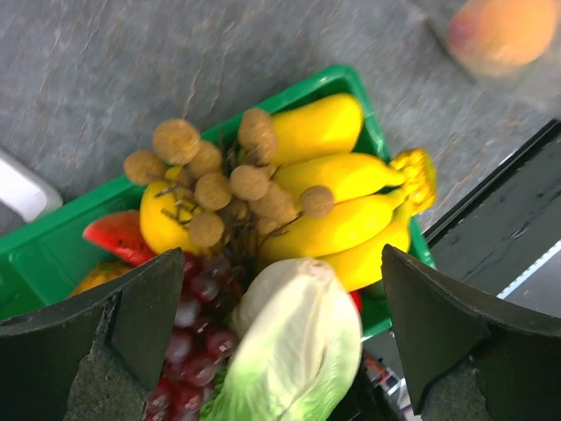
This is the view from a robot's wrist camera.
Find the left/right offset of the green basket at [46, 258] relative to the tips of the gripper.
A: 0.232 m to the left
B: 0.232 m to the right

A

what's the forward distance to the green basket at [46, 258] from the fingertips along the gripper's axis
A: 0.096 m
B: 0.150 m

A

